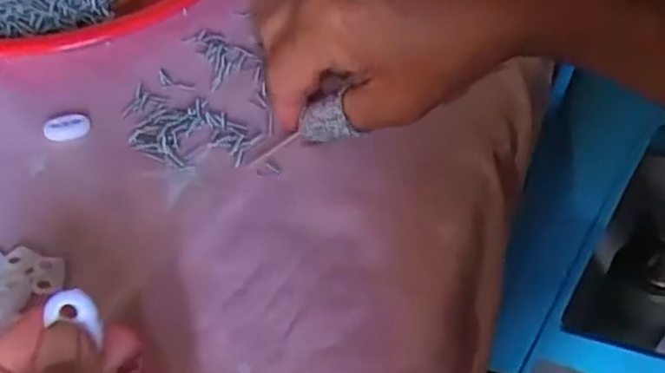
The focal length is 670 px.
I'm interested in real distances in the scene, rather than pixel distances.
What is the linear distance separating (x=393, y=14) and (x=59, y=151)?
18.1 cm

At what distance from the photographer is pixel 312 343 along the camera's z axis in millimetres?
259

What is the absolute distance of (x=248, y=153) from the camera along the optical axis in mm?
331

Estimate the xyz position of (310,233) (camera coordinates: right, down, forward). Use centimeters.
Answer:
(-1.0, 2.1, 29.7)

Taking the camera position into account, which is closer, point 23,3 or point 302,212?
point 302,212

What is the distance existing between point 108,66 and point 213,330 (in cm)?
17.9

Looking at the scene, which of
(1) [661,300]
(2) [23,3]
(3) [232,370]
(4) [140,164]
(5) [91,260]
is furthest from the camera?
(1) [661,300]

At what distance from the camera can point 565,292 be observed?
2.107ft

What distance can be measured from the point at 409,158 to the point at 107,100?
16.4cm

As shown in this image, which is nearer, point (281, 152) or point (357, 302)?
point (357, 302)

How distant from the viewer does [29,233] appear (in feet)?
0.985

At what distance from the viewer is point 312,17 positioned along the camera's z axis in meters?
0.273

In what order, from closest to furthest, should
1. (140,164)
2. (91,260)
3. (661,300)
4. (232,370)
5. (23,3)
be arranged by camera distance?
(232,370) → (91,260) → (140,164) → (23,3) → (661,300)

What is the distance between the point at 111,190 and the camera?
317 millimetres

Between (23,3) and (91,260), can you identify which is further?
(23,3)

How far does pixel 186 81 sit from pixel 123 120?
4.4cm

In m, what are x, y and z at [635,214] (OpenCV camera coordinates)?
(0.308, 0.029, 0.678)

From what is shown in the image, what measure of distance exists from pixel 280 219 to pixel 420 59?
0.095 m

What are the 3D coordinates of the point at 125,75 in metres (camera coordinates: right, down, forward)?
(-0.114, -0.062, 0.369)

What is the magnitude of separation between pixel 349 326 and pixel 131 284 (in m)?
0.092

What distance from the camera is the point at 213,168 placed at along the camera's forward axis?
32.6 centimetres

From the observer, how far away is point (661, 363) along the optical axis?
63.5 centimetres

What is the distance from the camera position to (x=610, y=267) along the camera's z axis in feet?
2.397
